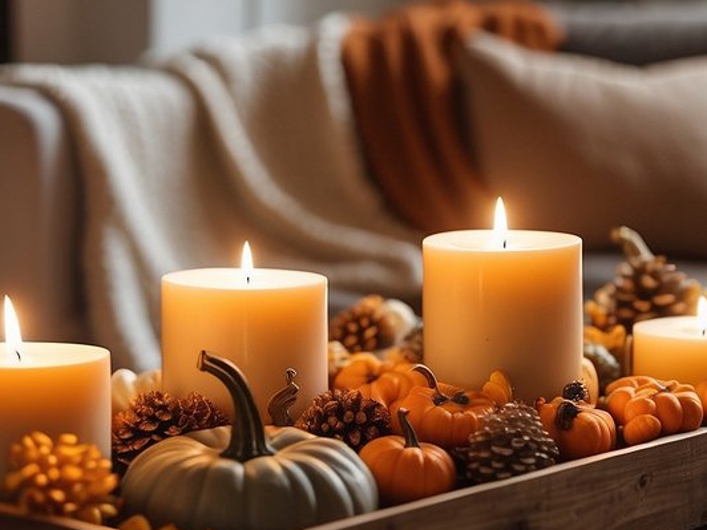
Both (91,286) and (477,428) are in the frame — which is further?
(91,286)

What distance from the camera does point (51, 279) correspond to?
2534 mm

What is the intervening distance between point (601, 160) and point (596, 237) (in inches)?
4.8

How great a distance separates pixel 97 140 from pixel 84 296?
23 cm

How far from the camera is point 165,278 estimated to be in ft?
4.24

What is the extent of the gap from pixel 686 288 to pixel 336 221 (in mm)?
1345

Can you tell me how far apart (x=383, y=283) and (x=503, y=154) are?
362mm

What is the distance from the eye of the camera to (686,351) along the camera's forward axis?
138 cm

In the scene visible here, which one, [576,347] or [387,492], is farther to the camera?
[576,347]

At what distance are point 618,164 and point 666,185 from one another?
81 mm

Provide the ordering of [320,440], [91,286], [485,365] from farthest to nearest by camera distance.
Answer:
[91,286], [485,365], [320,440]

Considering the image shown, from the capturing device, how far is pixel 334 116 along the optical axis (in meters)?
2.90

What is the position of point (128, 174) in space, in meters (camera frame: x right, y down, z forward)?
(-0.33, -0.13, 2.59)

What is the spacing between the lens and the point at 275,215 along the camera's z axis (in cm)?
276

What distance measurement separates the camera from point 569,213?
9.18ft

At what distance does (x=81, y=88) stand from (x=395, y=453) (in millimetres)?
1579

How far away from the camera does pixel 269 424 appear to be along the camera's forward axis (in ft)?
4.10

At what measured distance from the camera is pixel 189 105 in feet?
9.14

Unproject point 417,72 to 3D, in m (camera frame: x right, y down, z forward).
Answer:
(0.11, -0.32, 2.97)

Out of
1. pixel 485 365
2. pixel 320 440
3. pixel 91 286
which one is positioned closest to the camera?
pixel 320 440

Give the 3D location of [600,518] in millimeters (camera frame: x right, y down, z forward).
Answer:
(166, 171, 1194)

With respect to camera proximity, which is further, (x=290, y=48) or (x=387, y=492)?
(x=290, y=48)

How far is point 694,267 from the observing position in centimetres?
271
